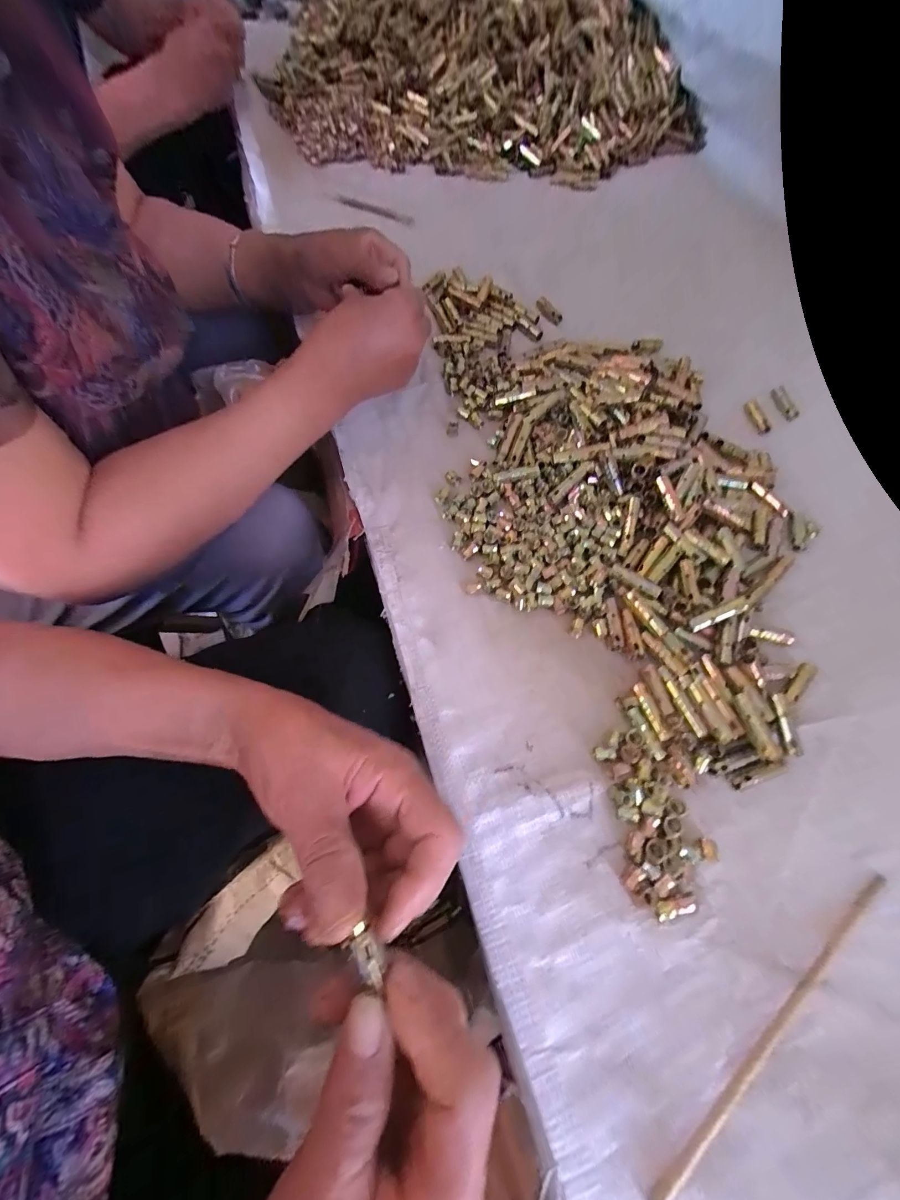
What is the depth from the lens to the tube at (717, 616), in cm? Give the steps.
Opposite edges: (689, 627), (751, 600)
Physical span across the view ≈ 5.0 cm
Apparent span = √((751 - 689)² + (627 - 600)²) = 68 px
Focal length ≈ 420 px
Distance from the camera = focal length × physical span / apparent span = 420 × 5.0 / 68 = 30.9 cm
